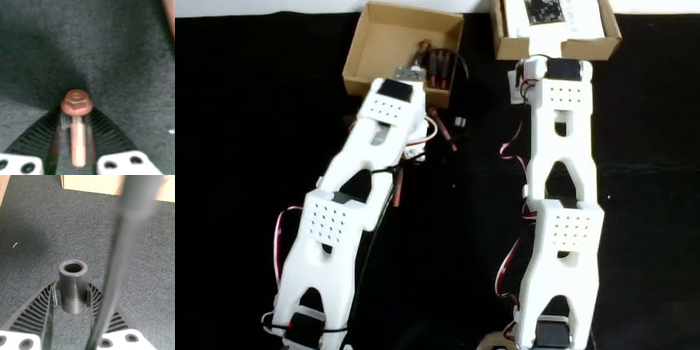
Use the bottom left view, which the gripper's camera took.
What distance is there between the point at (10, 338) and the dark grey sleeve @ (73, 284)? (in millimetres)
roughly 49 mm
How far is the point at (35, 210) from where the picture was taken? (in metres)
The point at (35, 210) sits about 0.20 m away.
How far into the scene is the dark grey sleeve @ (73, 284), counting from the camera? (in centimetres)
It's 11 cm away.
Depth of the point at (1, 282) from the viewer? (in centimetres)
The depth is 19 cm.
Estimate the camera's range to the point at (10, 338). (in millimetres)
It's about 72 mm away.
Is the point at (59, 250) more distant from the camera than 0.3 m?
no
